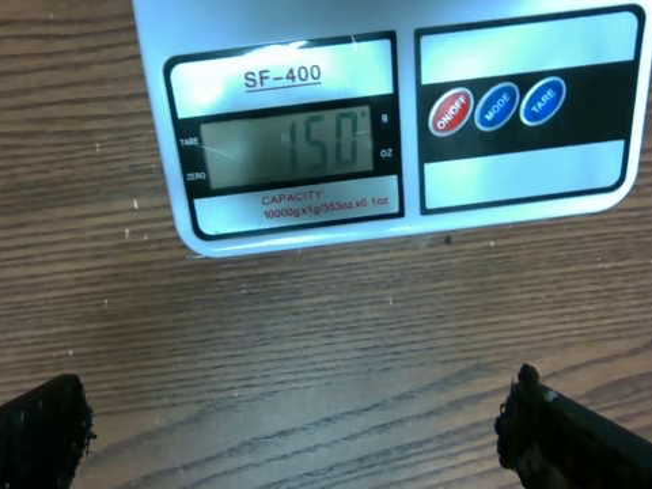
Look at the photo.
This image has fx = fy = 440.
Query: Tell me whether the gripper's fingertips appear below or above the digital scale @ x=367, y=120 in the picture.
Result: below
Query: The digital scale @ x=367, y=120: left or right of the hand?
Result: right
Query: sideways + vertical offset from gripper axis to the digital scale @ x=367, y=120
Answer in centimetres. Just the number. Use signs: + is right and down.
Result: (2.0, -4.7)
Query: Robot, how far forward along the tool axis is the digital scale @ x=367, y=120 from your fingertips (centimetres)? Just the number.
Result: 6.6
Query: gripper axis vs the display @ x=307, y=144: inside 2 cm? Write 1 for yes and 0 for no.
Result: 0
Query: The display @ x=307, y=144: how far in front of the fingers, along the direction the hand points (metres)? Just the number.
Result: 0.064
